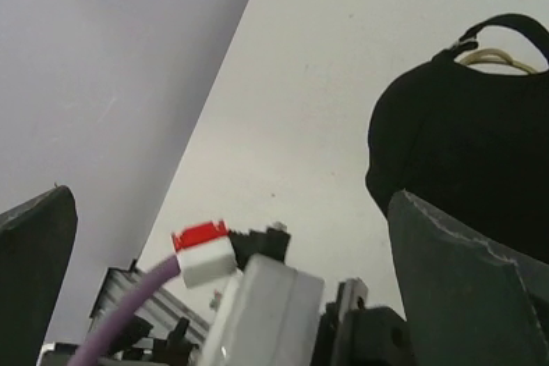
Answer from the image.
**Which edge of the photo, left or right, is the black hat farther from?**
left

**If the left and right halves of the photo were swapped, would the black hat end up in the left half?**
yes

